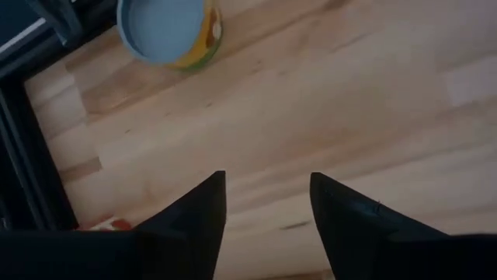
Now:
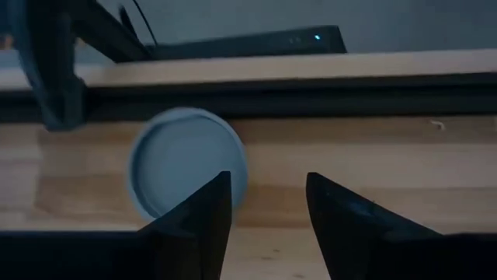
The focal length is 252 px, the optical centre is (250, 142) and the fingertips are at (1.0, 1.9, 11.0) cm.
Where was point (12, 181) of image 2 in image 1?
[67, 106]
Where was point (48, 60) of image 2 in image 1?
out of view
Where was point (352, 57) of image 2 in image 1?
out of view
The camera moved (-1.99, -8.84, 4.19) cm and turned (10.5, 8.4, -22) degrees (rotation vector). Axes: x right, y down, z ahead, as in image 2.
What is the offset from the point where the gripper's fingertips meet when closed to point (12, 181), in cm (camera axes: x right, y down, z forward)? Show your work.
Match in image 1: (67, 106)
Lens distortion: small
Without the rotation = (67, 106) rotated by (-10.5, -8.4, 22) degrees = (34, 71)
Shift in y = 71 - 181 = -110 px
Pixels from centre = 71 - 142 = -71 px
Depth = (focal length × move down - pixels from centre × move ahead) / shift = (252 × (-8.84) - (-71) × 4.19) / (-110) = (-2227.68 - (-297.49)) / (-110) = -1930.19 / (-110) = 17.5 cm
Right of the camera ≈ -16.8 cm
Down from the camera ≈ 2.8 cm
Offset = (right, down, depth) - fingertips = (-16.8, 2.8, 17.5) - (1.0, 1.9, 11.0) = (-17.8, 0.9, 6.5) cm
Between the fingers? no
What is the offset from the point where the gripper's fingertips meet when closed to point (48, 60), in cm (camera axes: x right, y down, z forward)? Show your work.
Match in image 1: out of view, so can't triangulate
Depth by eye ≈ 13.5 cm
Right of the camera ≈ -11.0 cm
Down from the camera ≈ -4.4 cm
Offset = (right, down, depth) - fingertips = (-11.0, -4.4, 13.5) - (1.0, 1.9, 11.0) = (-12.0, -6.3, 2.5) cm
Between the fingers? no
